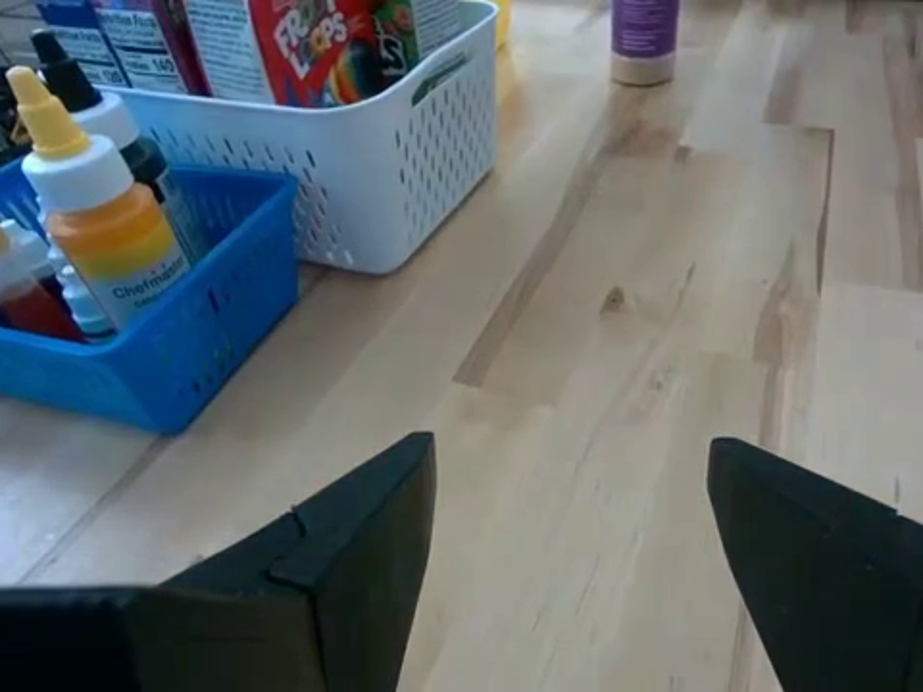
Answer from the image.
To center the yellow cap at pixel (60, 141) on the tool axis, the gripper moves 15.3 cm left and 5.2 cm up.
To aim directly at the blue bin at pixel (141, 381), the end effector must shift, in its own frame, down.
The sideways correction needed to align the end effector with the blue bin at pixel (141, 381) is 13.7 cm left.
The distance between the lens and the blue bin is 20.8 cm.
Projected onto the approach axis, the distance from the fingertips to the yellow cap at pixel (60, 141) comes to 10.5 cm.
